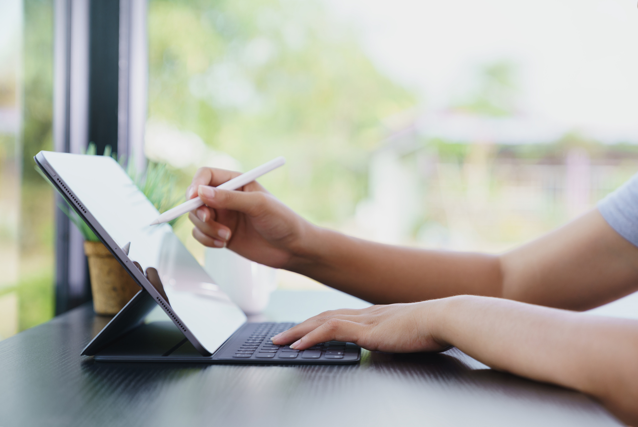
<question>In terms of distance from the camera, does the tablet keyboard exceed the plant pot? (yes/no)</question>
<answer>No</answer>
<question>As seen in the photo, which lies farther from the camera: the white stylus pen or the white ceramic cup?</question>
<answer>The white ceramic cup</answer>
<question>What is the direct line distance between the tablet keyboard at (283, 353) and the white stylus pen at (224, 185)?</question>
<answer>Roughly 18.0 centimetres</answer>
